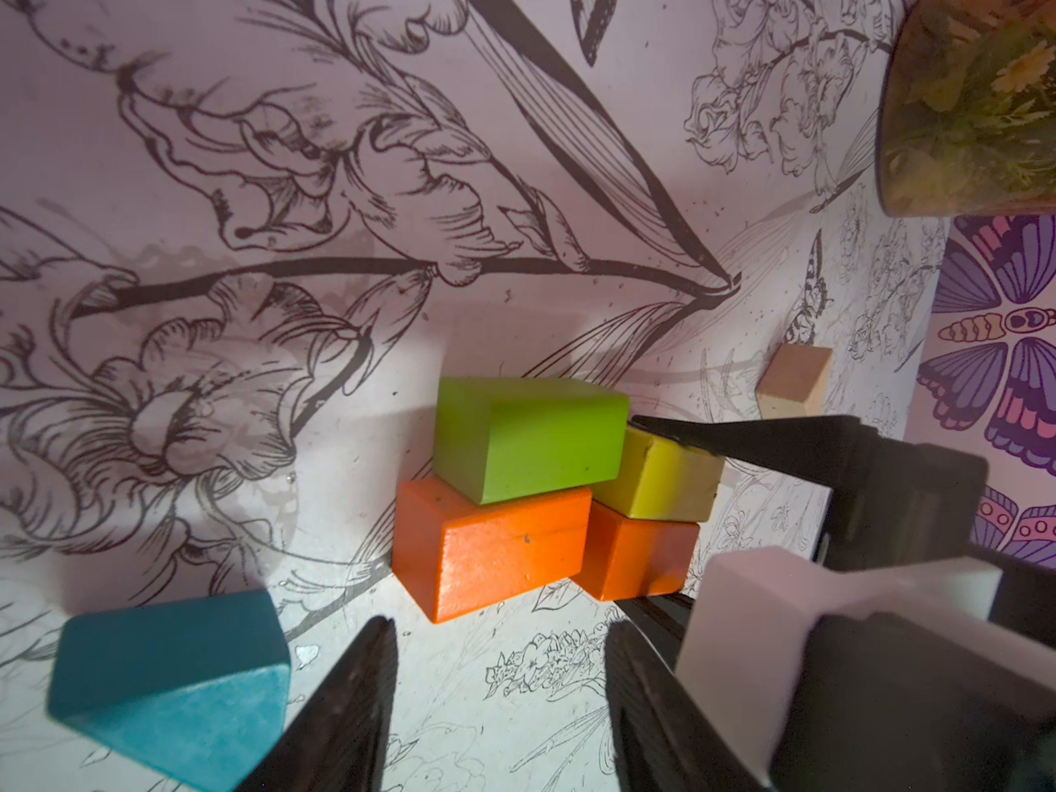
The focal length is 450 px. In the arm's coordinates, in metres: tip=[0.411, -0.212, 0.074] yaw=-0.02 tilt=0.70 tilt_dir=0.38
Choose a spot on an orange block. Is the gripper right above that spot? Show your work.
Orange block: pixel (495, 546)
Where the gripper would land: (418, 558)
Offset right in the image ≈ 0.021 m
Offset up in the image ≈ -0.001 m
Image right, in the arm's axes = (cos(yaw), sin(yaw)) = (cos(-0.02), sin(-0.02)) = (1.000, -0.020)
Image up, in the arm's axes = (-sin(yaw), cos(yaw)) = (0.020, 1.000)
Move = offset right × image right + offset up × image up = 0.021 × (1.000, -0.020) + (-0.001) × (0.020, 1.000) = (0.021, -0.001) m
New position = tip + move = (0.411, -0.212) + (0.021, -0.001) = (0.432, -0.213) m
Length of the move = √(0.021² + (-0.001)²) = 0.021 m
Lined up (within 0.02 m)? 0.021 ≥ 0.02, so no
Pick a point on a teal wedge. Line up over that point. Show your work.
Teal wedge: pixel (171, 684)
Where the gripper would land: (418, 558)
Offset right in the image ≈ -0.057 m
Offset up in the image ≈ -0.002 m
Image right, in the arm's axes = (cos(yaw), sin(yaw)) = (cos(-0.02), sin(-0.02)) = (1.000, -0.020)
Image up, in the arm's axes = (-sin(yaw), cos(yaw)) = (0.020, 1.000)
Move = offset right × image right + offset up × image up = -0.057 × (1.000, -0.020) + (-0.002) × (0.020, 1.000) = (-0.057, -0.001) m
New position = tip + move = (0.411, -0.212) + (-0.057, -0.001) = (0.354, -0.213) m
Length of the move = √((-0.057)² + (-0.001)²) = 0.057 m
Already lined up (within 0.02 m)? 0.057 ≥ 0.02, so no
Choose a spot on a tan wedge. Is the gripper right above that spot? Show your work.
Tan wedge: pixel (793, 380)
Where the gripper would land: (418, 558)
Offset right in the image ≈ 0.254 m
Offset up in the image ≈ 0.018 m
Image right, in the arm's axes = (cos(yaw), sin(yaw)) = (cos(-0.02), sin(-0.02)) = (1.000, -0.020)
Image up, in the arm's axes = (-sin(yaw), cos(yaw)) = (0.020, 1.000)
Move = offset right × image right + offset up × image up = 0.254 × (1.000, -0.020) + 0.018 × (0.020, 1.000) = (0.254, 0.013) m
New position = tip + move = (0.411, -0.212) + (0.254, 0.013) = (0.665, -0.199) m
Length of the move = √(0.254² + 0.013²) = 0.254 m
Lined up (within 0.02 m)? 0.254 ≥ 0.02, so no
